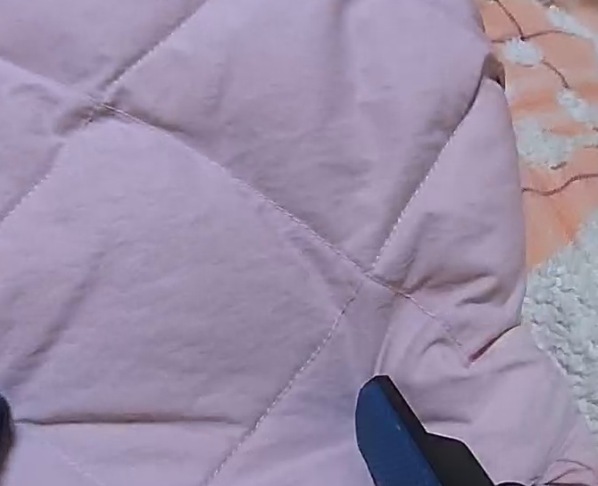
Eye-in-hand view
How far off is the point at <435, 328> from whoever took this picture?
~11.7cm
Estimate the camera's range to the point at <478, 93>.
~13.5cm
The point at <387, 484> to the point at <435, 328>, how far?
~3.7cm
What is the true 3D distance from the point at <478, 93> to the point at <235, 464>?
~10.7cm
